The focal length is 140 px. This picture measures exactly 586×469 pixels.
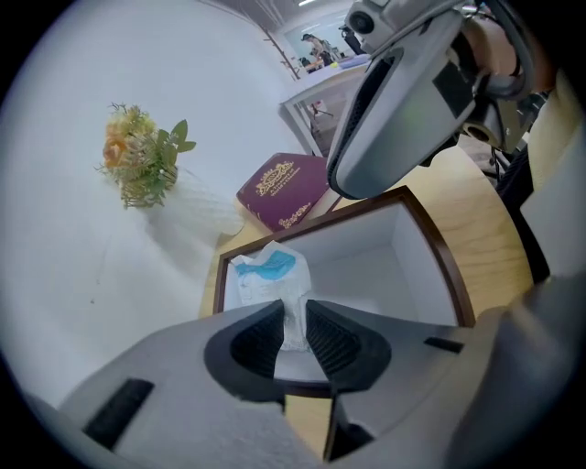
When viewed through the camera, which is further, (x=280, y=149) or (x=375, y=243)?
(x=280, y=149)

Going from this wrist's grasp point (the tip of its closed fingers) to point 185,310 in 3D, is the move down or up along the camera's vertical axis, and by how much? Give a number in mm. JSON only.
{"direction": "down", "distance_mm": 113}

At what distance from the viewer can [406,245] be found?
10.5cm

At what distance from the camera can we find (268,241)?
0.420 feet

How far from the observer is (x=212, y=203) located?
9.45 inches

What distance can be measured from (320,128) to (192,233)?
2.146 meters

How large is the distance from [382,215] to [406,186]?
3.0 cm

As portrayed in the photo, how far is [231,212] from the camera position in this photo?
0.913 ft

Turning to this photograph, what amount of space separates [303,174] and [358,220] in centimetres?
15.9

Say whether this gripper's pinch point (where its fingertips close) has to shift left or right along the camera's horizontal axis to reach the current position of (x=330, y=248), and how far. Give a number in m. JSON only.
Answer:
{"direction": "right", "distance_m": 0.031}

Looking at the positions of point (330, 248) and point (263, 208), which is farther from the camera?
point (263, 208)

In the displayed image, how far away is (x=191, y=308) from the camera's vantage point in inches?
9.72

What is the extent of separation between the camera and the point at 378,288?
13.8cm

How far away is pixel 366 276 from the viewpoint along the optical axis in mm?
151

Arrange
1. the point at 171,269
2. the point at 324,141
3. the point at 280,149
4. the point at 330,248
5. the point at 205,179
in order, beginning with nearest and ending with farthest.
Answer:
1. the point at 330,248
2. the point at 171,269
3. the point at 205,179
4. the point at 280,149
5. the point at 324,141

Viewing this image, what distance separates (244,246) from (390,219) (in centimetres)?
14.5

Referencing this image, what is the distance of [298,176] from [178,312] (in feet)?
1.209

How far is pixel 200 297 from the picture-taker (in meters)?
0.273

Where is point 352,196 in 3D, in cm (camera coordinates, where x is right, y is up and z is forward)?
(3.1, 2.0, 6.9)

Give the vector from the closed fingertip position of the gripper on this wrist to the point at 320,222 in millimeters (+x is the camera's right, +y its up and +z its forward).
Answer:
(15, 63, 2)

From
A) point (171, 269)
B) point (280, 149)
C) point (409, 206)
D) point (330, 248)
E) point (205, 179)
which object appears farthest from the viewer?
point (280, 149)

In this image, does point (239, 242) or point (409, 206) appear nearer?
point (409, 206)

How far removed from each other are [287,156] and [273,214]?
16.4 cm

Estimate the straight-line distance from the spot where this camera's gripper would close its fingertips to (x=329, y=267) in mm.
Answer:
76

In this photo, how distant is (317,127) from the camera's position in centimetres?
169.3

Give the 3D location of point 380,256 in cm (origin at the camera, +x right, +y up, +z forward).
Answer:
(10.7, -2.9, 15.2)

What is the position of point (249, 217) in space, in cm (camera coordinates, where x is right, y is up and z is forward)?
(-10.4, 3.8, 31.9)
